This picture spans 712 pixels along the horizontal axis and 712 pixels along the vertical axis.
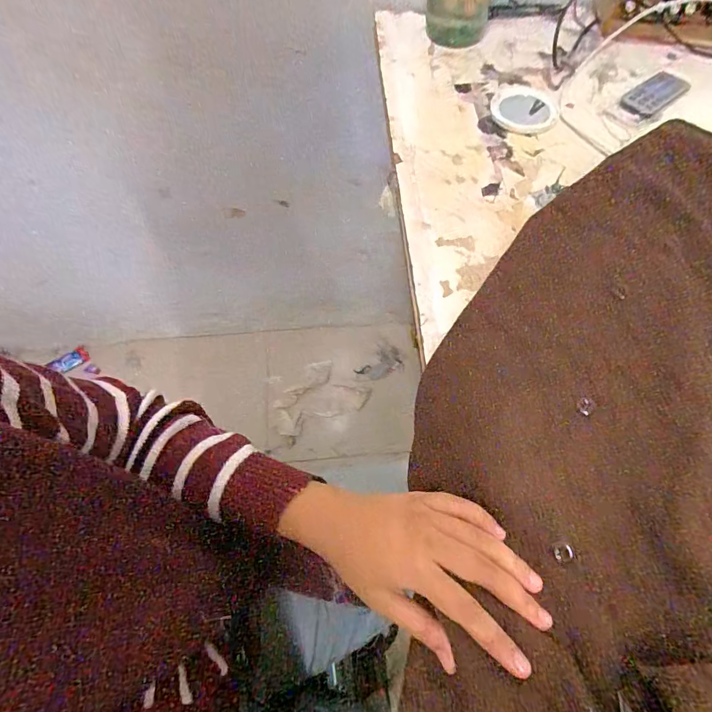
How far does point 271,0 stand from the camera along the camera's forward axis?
0.348 metres

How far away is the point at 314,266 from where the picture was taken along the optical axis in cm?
106.2

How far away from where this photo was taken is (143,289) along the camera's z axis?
1.105m

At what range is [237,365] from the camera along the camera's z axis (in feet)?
3.796

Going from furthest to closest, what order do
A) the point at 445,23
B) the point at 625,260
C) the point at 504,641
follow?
the point at 445,23 > the point at 625,260 > the point at 504,641

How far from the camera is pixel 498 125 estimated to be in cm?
46.7

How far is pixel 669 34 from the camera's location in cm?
52.7

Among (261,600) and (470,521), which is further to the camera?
(261,600)

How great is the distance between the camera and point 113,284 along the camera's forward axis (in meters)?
1.089

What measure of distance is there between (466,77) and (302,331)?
2.562 ft

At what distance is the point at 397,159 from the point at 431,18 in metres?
0.228

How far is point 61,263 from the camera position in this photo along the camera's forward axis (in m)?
1.034

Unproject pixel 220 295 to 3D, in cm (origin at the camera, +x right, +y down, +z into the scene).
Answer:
(-35.1, -15.6, 113.8)

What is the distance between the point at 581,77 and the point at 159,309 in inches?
40.77

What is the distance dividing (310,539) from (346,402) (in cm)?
83.6

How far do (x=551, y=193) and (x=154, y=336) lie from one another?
107.7cm

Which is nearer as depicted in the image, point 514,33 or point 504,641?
point 504,641

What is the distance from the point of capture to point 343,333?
1.182 meters

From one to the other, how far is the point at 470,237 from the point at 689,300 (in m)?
0.184

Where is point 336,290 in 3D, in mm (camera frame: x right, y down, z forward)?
(-48, -168, 1113)

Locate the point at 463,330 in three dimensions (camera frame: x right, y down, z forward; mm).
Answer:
(88, -20, 343)

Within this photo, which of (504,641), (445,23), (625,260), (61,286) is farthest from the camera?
(61,286)

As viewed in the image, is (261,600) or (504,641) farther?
(261,600)
